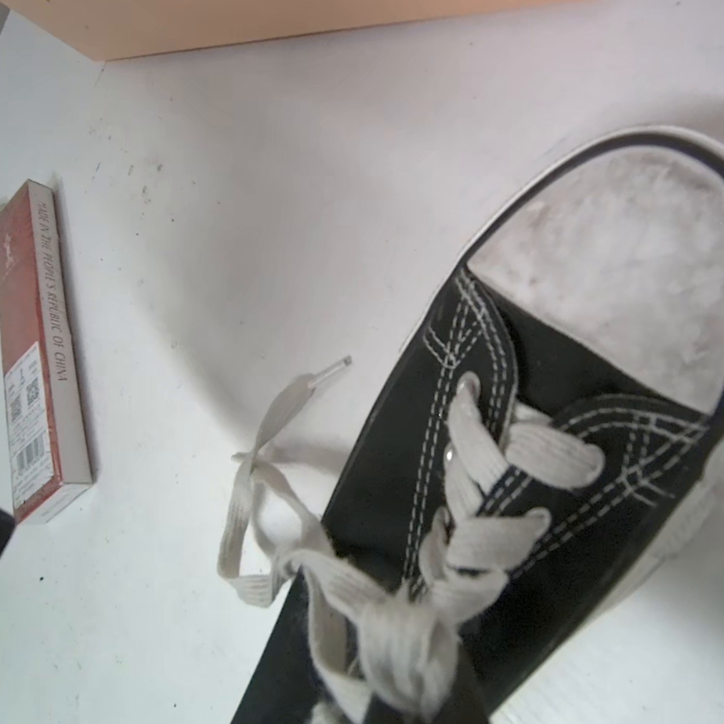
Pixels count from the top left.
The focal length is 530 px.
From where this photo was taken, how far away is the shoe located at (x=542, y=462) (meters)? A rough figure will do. Roughly 0.11 m from the viewpoint.
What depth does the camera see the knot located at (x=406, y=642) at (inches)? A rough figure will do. Depth: 3 in.
